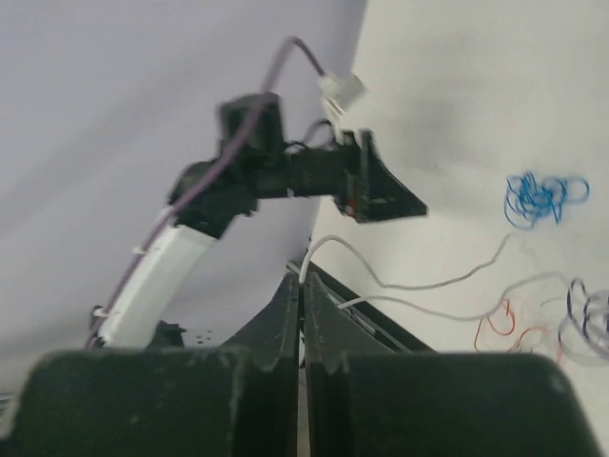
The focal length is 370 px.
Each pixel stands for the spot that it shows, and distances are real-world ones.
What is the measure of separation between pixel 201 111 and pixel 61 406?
77.3 centimetres

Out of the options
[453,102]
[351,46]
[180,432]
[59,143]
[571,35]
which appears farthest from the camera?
[351,46]

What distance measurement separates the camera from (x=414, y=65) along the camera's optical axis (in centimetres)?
64.4

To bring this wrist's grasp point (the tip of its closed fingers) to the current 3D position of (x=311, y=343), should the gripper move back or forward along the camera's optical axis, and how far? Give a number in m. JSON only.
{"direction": "back", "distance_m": 0.070}

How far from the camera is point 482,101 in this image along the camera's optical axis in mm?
529

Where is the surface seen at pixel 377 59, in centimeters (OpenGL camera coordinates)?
(14.1, 34.3, -72.8)

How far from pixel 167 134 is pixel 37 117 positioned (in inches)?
8.15

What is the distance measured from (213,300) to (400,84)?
2.033ft

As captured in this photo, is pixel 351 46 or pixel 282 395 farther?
pixel 351 46

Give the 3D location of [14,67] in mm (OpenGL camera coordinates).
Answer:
(-451, 258, -571)

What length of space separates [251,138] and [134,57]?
424 millimetres

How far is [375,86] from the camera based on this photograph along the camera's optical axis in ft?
2.387

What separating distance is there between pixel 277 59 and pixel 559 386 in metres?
0.826

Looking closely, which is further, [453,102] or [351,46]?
[351,46]

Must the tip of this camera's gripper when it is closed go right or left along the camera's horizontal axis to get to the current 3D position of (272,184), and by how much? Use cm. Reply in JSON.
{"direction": "left", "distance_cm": 3.5}

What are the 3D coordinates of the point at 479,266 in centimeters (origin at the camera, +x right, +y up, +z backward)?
(24.3, -4.5, -51.7)

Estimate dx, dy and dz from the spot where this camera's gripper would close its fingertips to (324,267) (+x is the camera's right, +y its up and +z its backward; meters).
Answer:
(0.044, -0.057, -0.680)

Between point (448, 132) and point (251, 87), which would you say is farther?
point (251, 87)

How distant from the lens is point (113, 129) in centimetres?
66.6

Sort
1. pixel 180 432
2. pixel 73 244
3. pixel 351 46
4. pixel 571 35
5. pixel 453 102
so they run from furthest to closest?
pixel 351 46
pixel 73 244
pixel 453 102
pixel 571 35
pixel 180 432

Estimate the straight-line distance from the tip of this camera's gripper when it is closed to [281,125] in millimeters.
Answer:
281

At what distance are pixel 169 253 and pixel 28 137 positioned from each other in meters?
0.406

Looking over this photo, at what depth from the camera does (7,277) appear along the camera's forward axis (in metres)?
0.653

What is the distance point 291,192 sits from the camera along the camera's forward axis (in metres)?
0.414

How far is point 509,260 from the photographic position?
481 millimetres

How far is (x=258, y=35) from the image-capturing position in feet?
2.445

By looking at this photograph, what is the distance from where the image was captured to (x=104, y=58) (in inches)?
24.62
